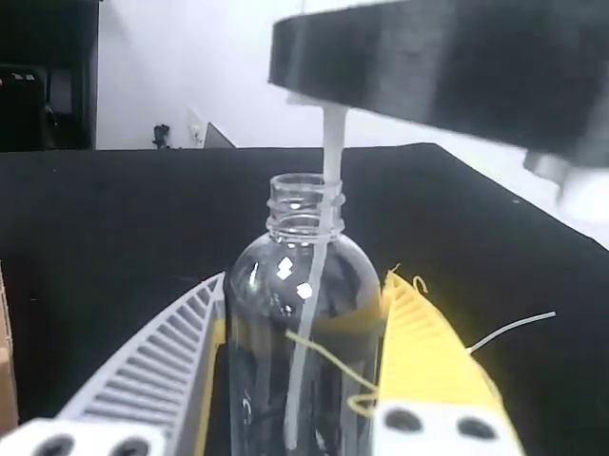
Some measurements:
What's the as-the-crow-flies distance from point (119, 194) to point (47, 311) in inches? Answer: 7.0
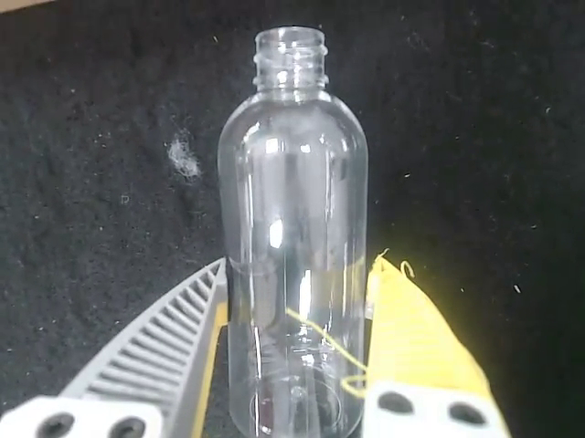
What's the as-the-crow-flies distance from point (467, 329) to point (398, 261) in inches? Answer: 1.3
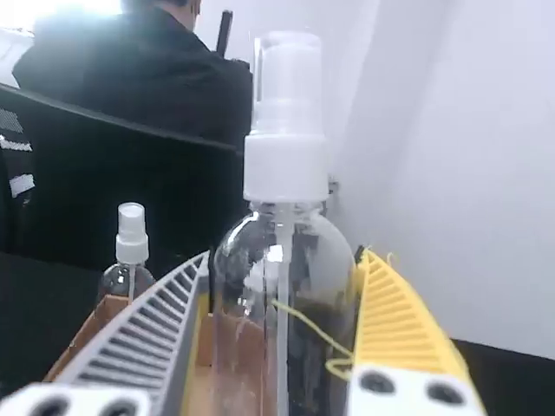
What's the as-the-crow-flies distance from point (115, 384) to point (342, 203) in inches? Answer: 65.5
